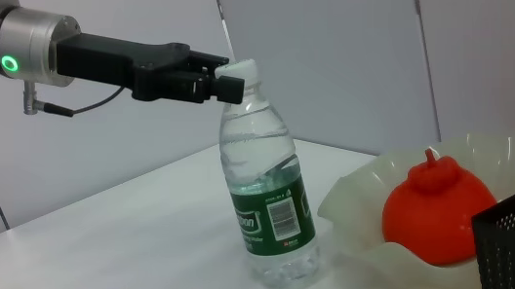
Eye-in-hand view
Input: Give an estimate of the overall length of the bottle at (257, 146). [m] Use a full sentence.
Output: The length of the bottle at (257, 146) is about 0.184 m.
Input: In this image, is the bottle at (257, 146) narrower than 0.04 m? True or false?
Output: false
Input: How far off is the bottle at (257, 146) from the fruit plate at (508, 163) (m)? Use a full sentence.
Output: Going straight from the fruit plate at (508, 163) to the bottle at (257, 146) covers 0.226 m.
